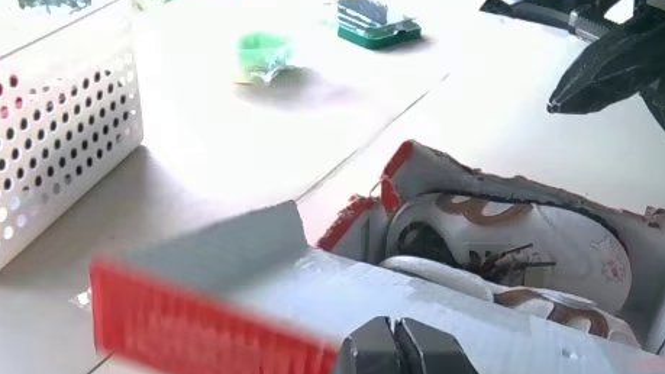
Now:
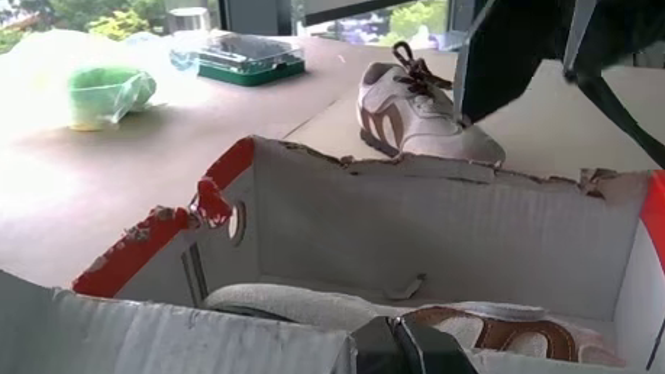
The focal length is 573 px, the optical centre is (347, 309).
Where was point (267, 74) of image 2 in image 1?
[388, 39]
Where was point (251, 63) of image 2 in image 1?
[376, 27]
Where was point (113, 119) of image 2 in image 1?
[266, 77]
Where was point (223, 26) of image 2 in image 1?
out of view
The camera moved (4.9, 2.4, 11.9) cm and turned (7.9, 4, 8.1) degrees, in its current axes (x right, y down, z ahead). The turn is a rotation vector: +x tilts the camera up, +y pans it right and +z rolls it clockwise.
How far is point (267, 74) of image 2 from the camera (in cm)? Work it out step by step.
Same point in image 1: (388, 39)
Lens distortion: small
Without the rotation = (388, 39) rotated by (-7.9, -4, -8.1) degrees = (316, 130)
Parallax in y = 130 - 74 = 56 px
Pixels from centre = 130 - 309 = -179 px
Depth = (focal length * move down - pixels from centre * move ahead) / parallax = (573 * 2.4 - (-179) * 11.9) / 56 = (1375.2 - (-2130.1)) / 56 = 3505.3 / 56 = 62.6 cm
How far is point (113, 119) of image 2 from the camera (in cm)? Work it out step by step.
Same point in image 1: (266, 77)
Lens distortion: small
Without the rotation = (266, 77) rotated by (-7.9, -4, -8.1) degrees = (204, 178)
Parallax in x = 204 - 113 = 91 px
Pixels from centre = 204 - 347 = -143 px
Depth = (focal length * move right - pixels from centre * move ahead) / parallax = (573 * 4.9 - (-143) * 11.9) / 91 = (2807.7 - (-1701.7)) / 91 = 4509.4 / 91 = 49.6 cm
